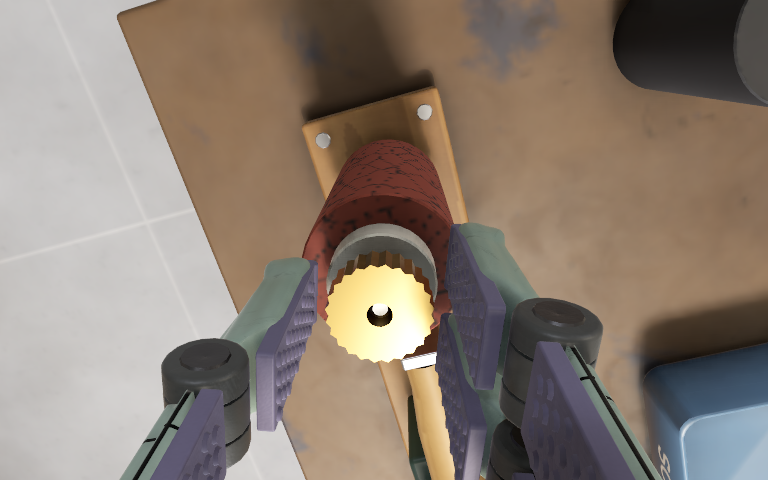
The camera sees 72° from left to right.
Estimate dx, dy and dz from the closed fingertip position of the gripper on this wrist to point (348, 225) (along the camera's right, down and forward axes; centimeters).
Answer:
(-0.9, -2.5, 2.7)

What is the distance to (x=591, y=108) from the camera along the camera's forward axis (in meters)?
0.27

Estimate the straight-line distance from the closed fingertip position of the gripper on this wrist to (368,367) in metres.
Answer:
0.20

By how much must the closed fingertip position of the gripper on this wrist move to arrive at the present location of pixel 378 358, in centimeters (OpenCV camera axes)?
(0.0, 1.0, 1.0)

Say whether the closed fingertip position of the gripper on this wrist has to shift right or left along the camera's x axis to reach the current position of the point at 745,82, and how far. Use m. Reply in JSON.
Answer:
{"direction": "right", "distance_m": 0.116}

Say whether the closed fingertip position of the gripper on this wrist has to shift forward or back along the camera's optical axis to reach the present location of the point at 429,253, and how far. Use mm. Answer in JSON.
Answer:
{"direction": "forward", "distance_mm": 25}

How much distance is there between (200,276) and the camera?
1229 mm

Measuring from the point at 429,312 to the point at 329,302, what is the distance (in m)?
0.03

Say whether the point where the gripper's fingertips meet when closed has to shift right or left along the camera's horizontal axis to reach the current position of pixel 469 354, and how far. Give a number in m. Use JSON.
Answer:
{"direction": "right", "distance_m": 0.018}

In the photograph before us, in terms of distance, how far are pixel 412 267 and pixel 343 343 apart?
0.088ft

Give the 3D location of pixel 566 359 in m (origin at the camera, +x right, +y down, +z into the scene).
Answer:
(0.027, 0.018, 0.078)

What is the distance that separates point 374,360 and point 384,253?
2.8 centimetres

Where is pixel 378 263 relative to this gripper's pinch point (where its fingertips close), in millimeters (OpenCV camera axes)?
(0, -15, 4)

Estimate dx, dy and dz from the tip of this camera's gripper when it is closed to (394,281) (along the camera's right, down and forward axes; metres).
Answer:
(0.004, -0.011, 0.003)

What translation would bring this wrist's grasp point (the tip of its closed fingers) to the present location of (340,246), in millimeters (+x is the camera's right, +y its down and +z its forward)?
(-11, -19, 23)

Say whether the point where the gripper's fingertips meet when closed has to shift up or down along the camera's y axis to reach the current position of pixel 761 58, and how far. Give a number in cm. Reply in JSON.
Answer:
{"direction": "up", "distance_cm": 7.8}

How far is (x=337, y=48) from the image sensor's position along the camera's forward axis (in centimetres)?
26.2

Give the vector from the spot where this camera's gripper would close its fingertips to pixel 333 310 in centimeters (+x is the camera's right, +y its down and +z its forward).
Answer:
(-1.1, -0.3, 0.6)

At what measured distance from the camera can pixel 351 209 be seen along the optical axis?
6.07 inches

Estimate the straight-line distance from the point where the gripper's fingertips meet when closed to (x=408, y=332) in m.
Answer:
0.01
